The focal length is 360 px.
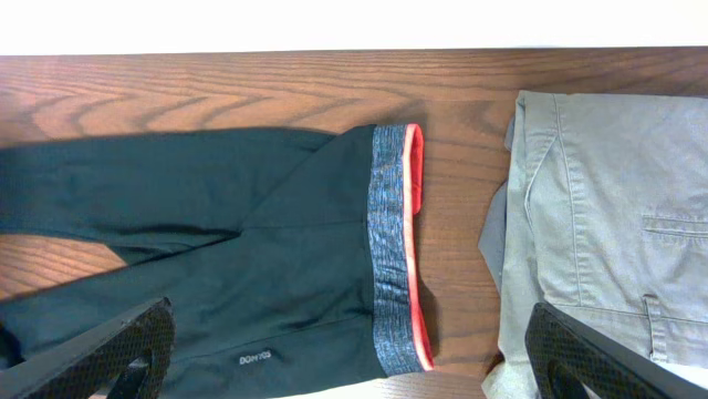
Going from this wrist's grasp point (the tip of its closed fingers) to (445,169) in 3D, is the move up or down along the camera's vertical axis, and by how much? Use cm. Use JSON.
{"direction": "up", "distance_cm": 6.6}

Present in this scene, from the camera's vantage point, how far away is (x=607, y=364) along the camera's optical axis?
67mm

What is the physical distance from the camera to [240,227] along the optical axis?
426 mm

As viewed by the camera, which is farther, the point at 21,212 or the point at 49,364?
the point at 21,212

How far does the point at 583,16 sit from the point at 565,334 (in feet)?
1.232

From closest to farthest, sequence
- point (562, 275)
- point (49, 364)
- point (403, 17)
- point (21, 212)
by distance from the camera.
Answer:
point (49, 364) < point (562, 275) < point (403, 17) < point (21, 212)

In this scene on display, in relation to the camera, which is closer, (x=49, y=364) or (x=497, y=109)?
(x=49, y=364)

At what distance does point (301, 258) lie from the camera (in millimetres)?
402

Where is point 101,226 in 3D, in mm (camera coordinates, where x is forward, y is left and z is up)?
(463, 325, -38)

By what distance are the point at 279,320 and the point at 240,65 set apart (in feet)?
1.056

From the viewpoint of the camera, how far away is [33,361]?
6.1 centimetres

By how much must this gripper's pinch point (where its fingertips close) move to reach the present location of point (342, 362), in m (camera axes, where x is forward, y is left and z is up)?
(0.261, 0.008, -0.129)

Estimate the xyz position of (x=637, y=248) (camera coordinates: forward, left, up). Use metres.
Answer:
(0.302, -0.244, -0.043)

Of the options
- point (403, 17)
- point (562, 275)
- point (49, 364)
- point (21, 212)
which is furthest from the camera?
point (21, 212)

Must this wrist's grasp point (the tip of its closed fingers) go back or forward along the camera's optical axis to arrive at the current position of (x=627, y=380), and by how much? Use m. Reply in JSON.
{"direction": "back", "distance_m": 0.032}

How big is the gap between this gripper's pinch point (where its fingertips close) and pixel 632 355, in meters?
0.060

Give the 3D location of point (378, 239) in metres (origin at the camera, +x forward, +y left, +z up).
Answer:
(0.368, -0.029, -0.043)

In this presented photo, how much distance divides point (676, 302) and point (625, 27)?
0.259 meters

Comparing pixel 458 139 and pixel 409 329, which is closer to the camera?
pixel 409 329

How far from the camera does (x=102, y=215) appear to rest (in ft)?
1.532

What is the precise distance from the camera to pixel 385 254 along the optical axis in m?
0.365

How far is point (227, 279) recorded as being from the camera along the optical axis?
1.360ft

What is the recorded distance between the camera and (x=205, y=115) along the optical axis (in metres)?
0.464

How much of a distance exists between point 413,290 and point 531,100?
21.6 centimetres

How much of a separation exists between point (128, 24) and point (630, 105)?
559mm

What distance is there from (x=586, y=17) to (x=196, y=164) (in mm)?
457

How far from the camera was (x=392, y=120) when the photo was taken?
0.414m
